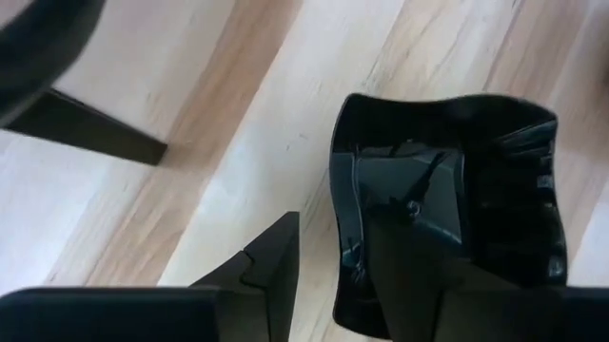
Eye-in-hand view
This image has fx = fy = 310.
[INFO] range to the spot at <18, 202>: 13.3 cm
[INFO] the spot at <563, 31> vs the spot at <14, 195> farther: The spot at <563, 31>
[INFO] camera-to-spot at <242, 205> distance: 14.0 cm
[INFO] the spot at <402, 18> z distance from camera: 15.1 cm
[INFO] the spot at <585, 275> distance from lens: 15.1 cm
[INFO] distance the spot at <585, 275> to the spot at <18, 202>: 26.7 cm
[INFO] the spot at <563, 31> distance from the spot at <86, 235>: 25.2 cm
